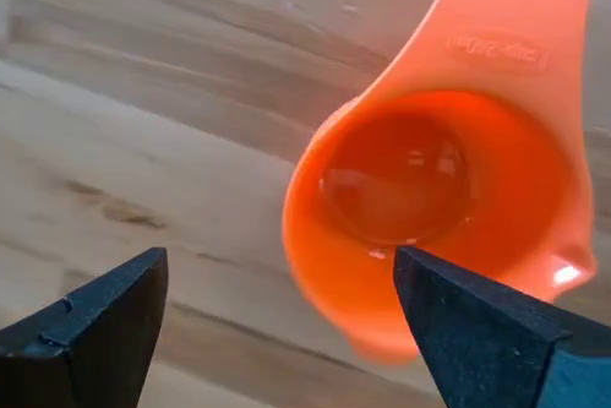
Question: how far to strafe and how far to raise or lower to aim at the orange cup located at 442,168
Roughly is fine.
Answer: 7 cm right and 1 cm up

Question: how far ahead of the gripper tips is the orange cup located at 442,168 along its axis
Roughly is fine.
Answer: 5 cm

